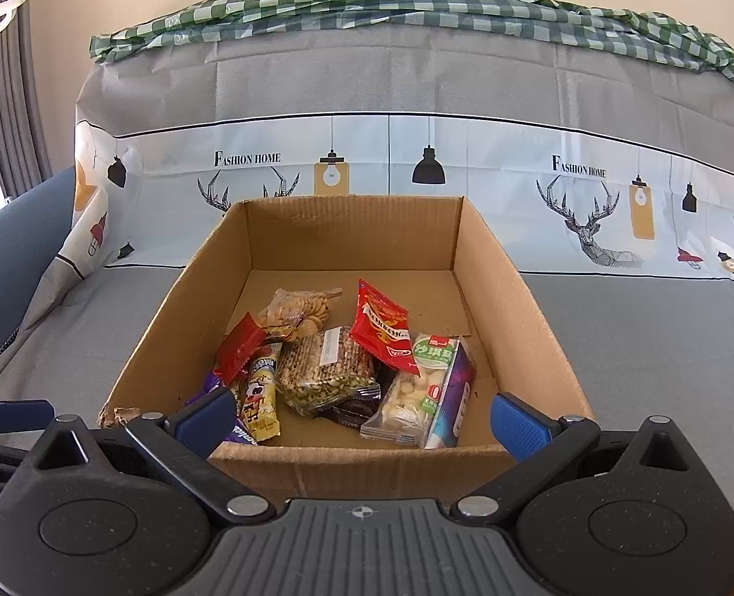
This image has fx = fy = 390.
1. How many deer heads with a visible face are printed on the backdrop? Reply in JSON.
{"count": 1}
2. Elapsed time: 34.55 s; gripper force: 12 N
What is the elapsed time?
The elapsed time is 34.55 s.
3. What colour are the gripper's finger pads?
Dark blue
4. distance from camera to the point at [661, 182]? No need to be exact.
About 624 millimeters.
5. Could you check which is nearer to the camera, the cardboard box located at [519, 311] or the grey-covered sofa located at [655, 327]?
The cardboard box.
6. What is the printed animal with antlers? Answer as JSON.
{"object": "deer"}
